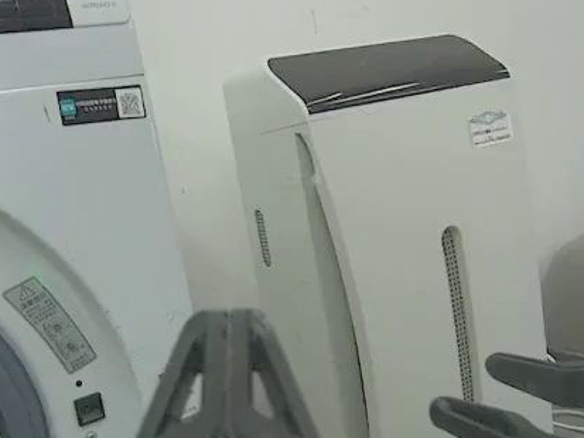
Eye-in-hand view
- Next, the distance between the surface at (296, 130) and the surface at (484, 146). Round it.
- 29 centimetres.
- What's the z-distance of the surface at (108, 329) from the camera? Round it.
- 51 centimetres.
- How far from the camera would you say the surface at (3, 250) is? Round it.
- 48 centimetres.
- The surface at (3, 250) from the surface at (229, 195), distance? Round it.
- 66 centimetres.
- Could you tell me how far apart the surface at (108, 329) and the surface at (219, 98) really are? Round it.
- 65 centimetres.
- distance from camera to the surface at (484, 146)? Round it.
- 97 centimetres.
